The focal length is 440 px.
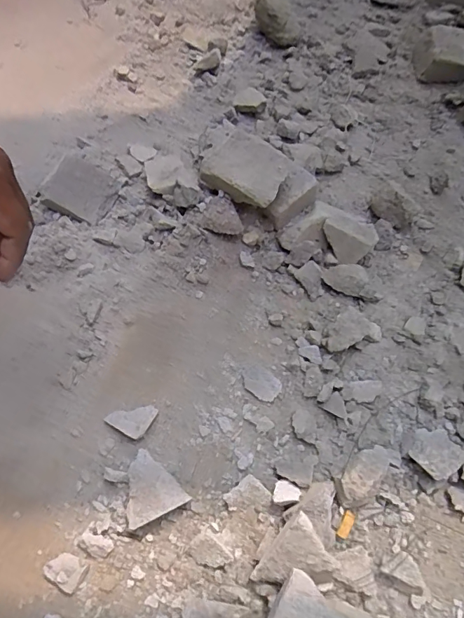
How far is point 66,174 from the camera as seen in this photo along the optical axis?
0.588m

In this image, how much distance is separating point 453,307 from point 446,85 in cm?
42.1

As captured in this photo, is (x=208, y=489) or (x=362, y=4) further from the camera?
(x=362, y=4)

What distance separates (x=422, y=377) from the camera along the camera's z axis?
1.701 ft

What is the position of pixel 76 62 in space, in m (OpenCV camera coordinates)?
(-0.265, -0.419, 0.762)

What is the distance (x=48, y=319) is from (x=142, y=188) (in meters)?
0.225

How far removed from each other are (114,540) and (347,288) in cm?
38.2

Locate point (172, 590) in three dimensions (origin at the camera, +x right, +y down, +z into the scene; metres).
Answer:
(-0.057, 0.271, 0.411)

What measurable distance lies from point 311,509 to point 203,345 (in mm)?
216

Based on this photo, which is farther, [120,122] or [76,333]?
[120,122]

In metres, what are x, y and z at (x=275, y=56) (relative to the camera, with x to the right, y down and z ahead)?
(0.072, -0.425, 0.763)

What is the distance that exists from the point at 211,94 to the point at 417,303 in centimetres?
45.4

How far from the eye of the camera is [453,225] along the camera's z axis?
62.4 cm

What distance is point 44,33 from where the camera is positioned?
79.1cm

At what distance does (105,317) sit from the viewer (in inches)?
20.69

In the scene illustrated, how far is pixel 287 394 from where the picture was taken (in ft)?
1.648

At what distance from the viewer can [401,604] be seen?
1.364ft

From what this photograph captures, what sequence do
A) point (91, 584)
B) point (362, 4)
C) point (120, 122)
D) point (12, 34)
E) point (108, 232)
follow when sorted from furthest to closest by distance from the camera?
point (362, 4) → point (12, 34) → point (120, 122) → point (108, 232) → point (91, 584)

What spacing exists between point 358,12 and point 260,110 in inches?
13.57

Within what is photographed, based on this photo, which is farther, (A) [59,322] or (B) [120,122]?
(B) [120,122]

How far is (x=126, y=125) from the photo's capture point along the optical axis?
0.682 metres

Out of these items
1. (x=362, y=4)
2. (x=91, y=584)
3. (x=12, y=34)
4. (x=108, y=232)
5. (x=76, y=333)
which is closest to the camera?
(x=91, y=584)

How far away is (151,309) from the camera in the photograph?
540mm
